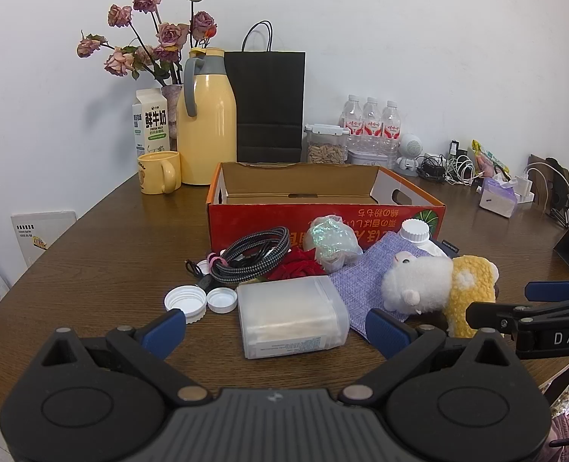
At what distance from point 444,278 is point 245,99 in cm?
63.4

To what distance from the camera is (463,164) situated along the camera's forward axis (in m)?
0.787

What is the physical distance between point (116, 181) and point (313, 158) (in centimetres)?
65.0

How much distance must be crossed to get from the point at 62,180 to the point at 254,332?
1023 mm

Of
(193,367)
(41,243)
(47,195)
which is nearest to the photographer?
(193,367)

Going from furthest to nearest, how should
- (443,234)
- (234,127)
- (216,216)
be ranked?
1. (234,127)
2. (443,234)
3. (216,216)

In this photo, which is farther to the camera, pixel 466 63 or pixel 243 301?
pixel 466 63

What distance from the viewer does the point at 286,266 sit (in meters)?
0.266

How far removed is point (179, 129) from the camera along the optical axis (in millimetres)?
561

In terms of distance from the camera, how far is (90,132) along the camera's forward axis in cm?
73.9

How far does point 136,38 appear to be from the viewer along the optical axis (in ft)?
2.057

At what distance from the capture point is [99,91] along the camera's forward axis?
686 millimetres

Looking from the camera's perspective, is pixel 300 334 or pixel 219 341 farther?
pixel 219 341

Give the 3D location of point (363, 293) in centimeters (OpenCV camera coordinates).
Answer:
(8.4, 6.5, 28.4)

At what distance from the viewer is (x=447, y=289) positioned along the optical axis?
0.222 m

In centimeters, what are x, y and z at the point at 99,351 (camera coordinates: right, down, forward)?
(-6.4, 4.2, 7.7)

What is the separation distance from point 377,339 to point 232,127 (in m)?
0.574

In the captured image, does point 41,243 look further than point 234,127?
Yes

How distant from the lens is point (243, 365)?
8.07 inches

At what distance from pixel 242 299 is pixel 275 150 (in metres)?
0.569

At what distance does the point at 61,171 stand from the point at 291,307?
103.0 cm

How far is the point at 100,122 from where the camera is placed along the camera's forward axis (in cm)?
73.1

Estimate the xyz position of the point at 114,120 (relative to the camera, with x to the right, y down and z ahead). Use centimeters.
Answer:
(-54.1, -35.9, 73.7)
